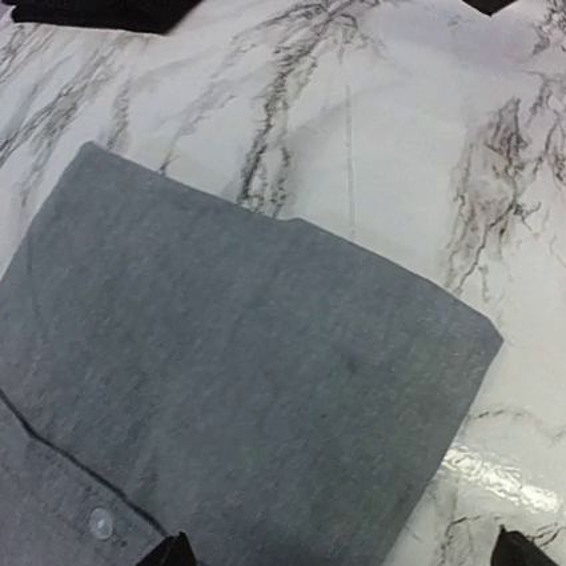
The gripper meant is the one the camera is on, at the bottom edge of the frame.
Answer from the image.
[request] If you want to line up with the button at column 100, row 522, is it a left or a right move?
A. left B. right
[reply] A
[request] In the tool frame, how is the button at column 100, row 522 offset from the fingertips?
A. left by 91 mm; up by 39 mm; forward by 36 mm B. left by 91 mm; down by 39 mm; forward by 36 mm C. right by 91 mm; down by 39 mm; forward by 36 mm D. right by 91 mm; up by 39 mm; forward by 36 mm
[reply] B
